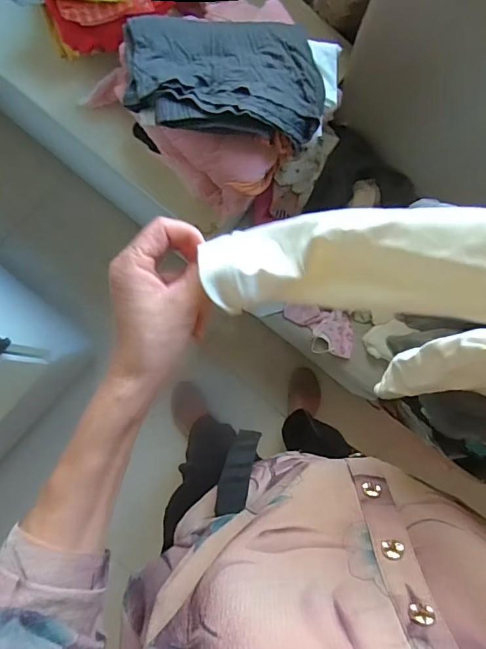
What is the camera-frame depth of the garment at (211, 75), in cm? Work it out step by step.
Opposite edges: (125, 61), (324, 91)
True span parallel to the image plane ≈ 29.2 cm
Apparent span = sqrt((324 - 125)^2 + (91 - 61)^2) = 201 px
Focal length ≈ 440 px
Depth = focal length * true span / apparent span = 440 * 29.2 / 201 = 63.9 cm
